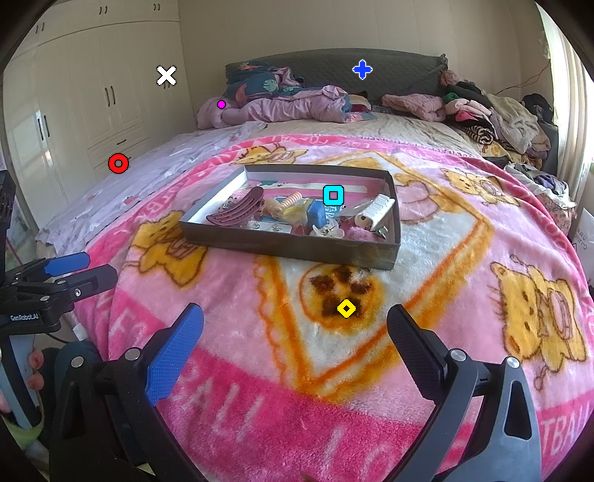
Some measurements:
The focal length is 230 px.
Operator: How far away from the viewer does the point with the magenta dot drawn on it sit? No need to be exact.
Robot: approx. 1375 mm
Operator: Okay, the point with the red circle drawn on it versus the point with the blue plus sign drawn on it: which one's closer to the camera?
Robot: the point with the blue plus sign drawn on it
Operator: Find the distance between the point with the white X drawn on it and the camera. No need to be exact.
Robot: approx. 1832 mm
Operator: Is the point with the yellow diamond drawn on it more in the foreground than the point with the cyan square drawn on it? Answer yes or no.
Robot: yes
